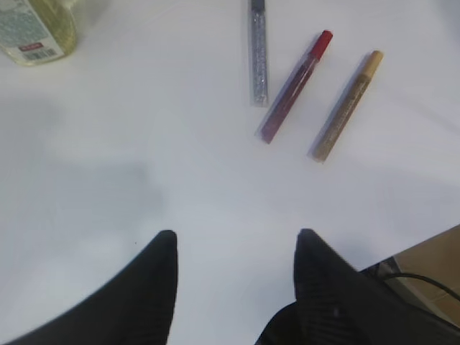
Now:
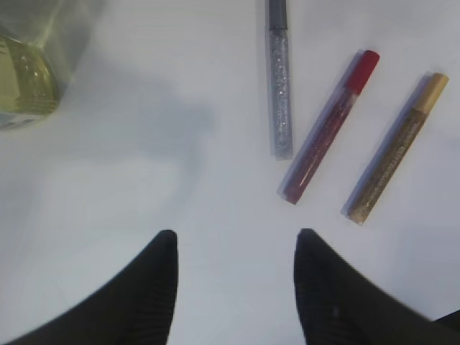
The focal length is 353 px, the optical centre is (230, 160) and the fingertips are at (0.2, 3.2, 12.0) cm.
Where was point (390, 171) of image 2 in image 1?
[345, 118]
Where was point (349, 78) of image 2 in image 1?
[312, 49]
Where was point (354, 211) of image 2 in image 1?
[318, 150]
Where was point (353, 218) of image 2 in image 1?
[316, 158]
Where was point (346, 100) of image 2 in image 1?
[309, 64]
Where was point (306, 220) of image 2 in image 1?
[278, 158]
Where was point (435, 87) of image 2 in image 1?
[374, 59]
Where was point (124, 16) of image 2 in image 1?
out of view
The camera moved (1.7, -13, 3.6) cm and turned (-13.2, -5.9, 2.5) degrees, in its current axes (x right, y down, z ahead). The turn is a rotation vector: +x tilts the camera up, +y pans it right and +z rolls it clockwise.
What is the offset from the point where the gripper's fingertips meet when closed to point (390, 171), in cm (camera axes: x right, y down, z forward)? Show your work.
Match in image 1: (345, 118)
Lens distortion: small
With the camera's turn undone = (345, 118) rotated by (13.2, 5.9, -2.5) degrees = (391, 21)
Shift in y = 21 - 171 = -150 px
Pixels from centre = 21 - 160 = -139 px
Depth = (focal length * move down - pixels from centre * move ahead) / shift = (353 * (-13) - (-139) * 3.6) / (-150) = (-4589 - (-500.4)) / (-150) = -4088.6 / (-150) = 27.3 cm
Right of the camera = (x - centre x) * depth / focal length = (390 - 230) * 27.3 / 353 = 12.4 cm
Down from the camera = (y - centre y) * depth / focal length = (171 - 160) * 27.3 / 353 = 0.9 cm
Offset = (right, down, depth) - fingertips = (12.4, 0.9, 27.3) - (0.2, 3.2, 12.0) = (12.2, -2.3, 15.3) cm
If I closed now, would that point be between the fingertips? no
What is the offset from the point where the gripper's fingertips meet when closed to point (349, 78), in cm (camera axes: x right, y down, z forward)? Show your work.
Match in image 1: (312, 49)
Lens distortion: small
With the camera's turn undone = (312, 49) rotated by (13.2, 5.9, -2.5) degrees = (356, -60)
Shift in y = -60 - 78 = -138 px
Pixels from centre = -60 - 160 = -220 px
Depth = (focal length * move down - pixels from centre * move ahead) / shift = (353 * (-13) - (-220) * 3.6) / (-138) = (-4589 - (-792)) / (-138) = -3797 / (-138) = 27.5 cm
Right of the camera = (x - centre x) * depth / focal length = (349 - 230) * 27.5 / 353 = 9.3 cm
Down from the camera = (y - centre y) * depth / focal length = (78 - 160) * 27.5 / 353 = -6.4 cm
Offset = (right, down, depth) - fingertips = (9.3, -6.4, 27.5) - (0.2, 3.2, 12.0) = (9.1, -9.6, 15.5) cm
If I closed now, would that point be between the fingertips? no
